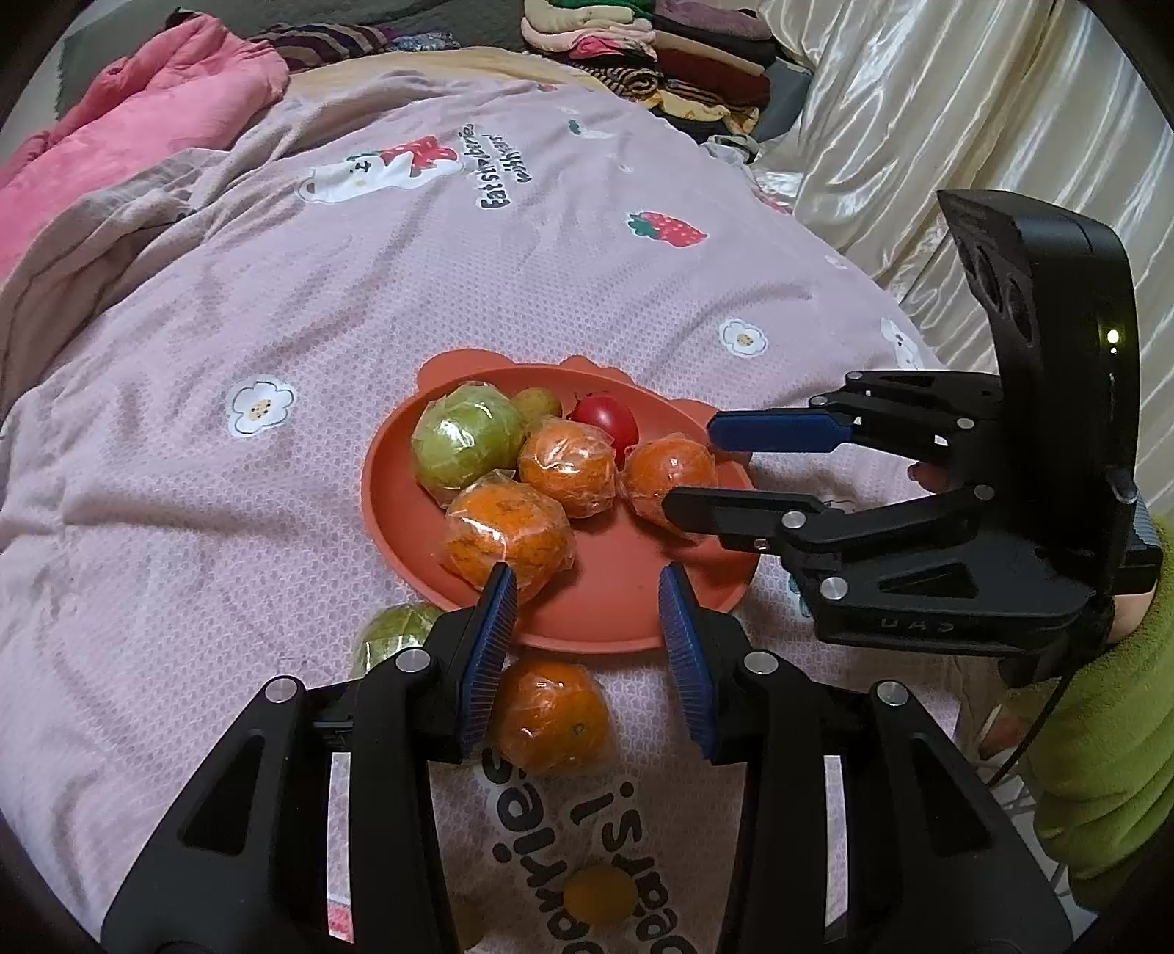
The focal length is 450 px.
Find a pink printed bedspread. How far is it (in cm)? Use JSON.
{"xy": [275, 286], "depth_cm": 19.6}
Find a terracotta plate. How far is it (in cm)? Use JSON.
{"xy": [596, 607], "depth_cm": 16.2}
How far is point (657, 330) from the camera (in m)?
0.250
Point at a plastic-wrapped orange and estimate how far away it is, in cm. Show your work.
Pixel: (569, 461)
Opposite edges: (532, 431), (614, 496)
Apparent span = sqrt((614 - 532)**2 + (496 - 431)**2) = 105 px
Physical span ~ 4.0 cm
Depth = focal length * physical span / apparent span = 450 * 4.0 / 105 = 17.1 cm
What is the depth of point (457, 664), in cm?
7.9
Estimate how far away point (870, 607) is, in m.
0.085
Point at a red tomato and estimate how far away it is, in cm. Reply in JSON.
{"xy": [605, 412], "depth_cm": 19.7}
